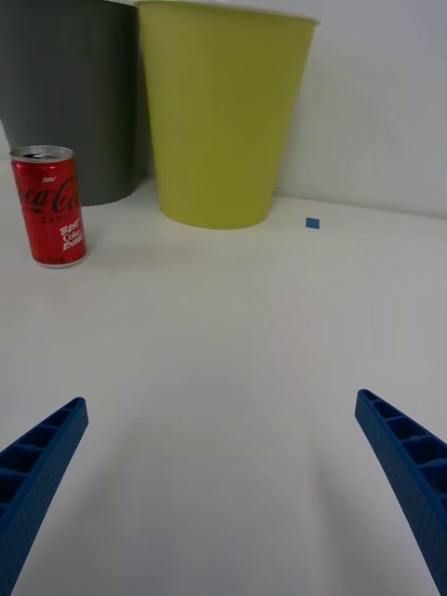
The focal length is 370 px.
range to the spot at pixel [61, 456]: 117 mm.
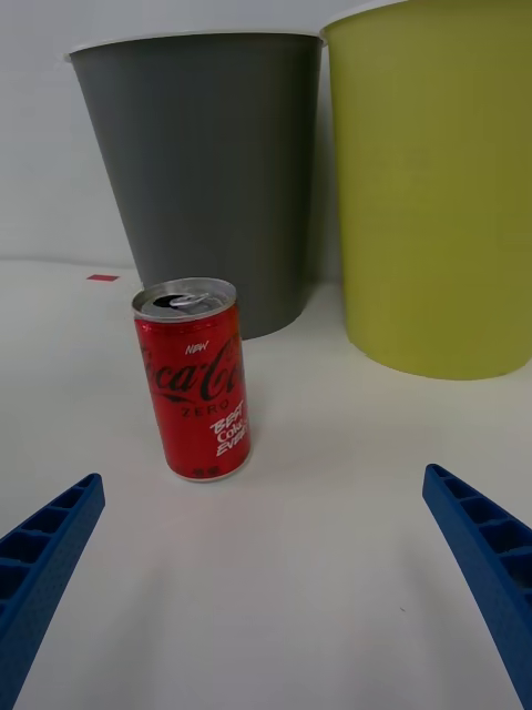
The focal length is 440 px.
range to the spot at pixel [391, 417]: 289 mm.
